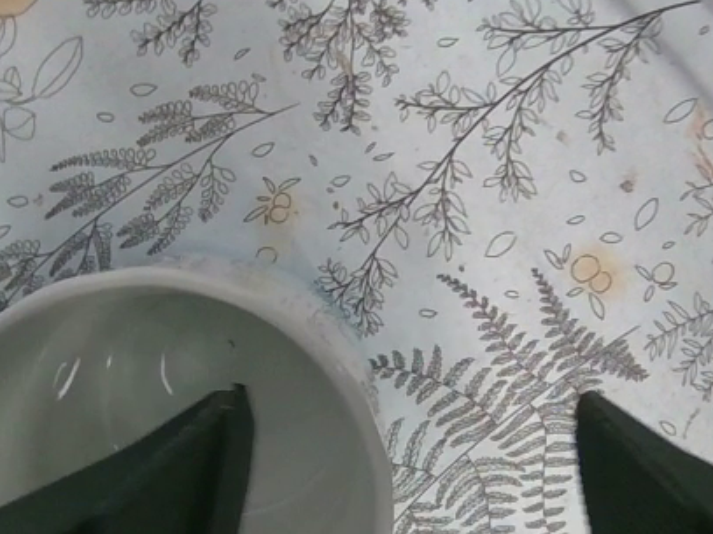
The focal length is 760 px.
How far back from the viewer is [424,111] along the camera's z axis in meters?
0.219

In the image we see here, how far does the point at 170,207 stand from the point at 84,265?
30 mm

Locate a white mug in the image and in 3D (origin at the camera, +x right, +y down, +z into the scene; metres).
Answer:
[27,400], at (-0.068, 0.028, 0.161)

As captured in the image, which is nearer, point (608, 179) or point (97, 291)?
point (97, 291)

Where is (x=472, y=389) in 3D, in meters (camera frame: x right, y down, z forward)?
(0.035, 0.037, 0.225)

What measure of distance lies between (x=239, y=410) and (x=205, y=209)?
97 mm

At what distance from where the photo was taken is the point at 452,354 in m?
0.224

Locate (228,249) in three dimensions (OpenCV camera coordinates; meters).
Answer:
(-0.036, -0.005, 0.222)

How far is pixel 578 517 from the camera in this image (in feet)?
0.748

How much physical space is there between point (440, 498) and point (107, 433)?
10.1 centimetres

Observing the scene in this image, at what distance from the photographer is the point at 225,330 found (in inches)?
8.78

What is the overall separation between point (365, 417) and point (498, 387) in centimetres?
9.9

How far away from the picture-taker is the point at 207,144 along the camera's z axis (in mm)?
220

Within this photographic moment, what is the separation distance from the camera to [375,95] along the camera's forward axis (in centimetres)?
21.9

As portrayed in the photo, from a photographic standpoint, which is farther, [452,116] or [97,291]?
[452,116]

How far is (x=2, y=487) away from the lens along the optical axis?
158 millimetres

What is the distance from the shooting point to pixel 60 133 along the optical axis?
0.220 m
